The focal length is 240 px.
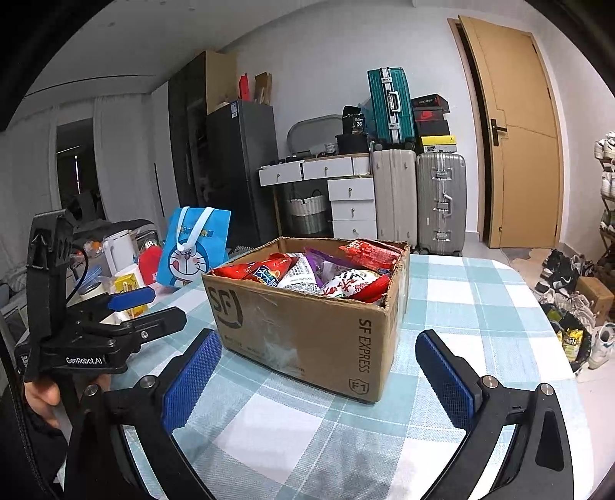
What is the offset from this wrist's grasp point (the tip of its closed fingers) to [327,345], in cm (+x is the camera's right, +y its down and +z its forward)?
(0.7, 3.2, 6.7)

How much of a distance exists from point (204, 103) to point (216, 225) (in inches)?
101.95

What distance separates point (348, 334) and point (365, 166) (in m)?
1.905

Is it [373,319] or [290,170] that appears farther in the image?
[290,170]

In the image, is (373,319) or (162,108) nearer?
(373,319)

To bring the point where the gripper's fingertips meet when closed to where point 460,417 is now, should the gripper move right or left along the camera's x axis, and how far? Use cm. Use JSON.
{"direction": "right", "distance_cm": 4.8}

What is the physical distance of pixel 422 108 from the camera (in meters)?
1.573

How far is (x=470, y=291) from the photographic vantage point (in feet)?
1.193

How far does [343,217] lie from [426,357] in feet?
6.958

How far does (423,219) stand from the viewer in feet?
5.803

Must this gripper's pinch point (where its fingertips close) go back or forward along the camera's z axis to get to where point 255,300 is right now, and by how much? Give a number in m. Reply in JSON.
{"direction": "forward", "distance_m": 0.089}

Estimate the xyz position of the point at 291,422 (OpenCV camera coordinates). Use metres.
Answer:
(-0.027, 0.157, 0.199)

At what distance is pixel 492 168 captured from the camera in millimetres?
1554

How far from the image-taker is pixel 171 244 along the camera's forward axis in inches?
26.79

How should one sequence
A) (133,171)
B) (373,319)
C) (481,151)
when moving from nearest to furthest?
(373,319) → (481,151) → (133,171)

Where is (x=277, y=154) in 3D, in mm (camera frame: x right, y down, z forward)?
(-461, -1274, 2442)

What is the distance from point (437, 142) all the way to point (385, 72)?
2.620 feet

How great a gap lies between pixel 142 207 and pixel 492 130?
4519 millimetres

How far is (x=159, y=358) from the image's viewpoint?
0.286 meters

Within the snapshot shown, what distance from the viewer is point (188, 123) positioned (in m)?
2.317

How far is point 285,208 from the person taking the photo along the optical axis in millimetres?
2419

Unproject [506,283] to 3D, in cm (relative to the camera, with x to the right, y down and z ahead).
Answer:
(37.7, 3.4, 36.0)

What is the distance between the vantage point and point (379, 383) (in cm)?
18.9

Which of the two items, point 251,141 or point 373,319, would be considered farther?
point 251,141

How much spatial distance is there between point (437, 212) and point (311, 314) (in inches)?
72.70

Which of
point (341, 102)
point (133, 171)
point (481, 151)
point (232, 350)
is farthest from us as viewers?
point (133, 171)

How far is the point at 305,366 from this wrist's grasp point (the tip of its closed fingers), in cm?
11.6
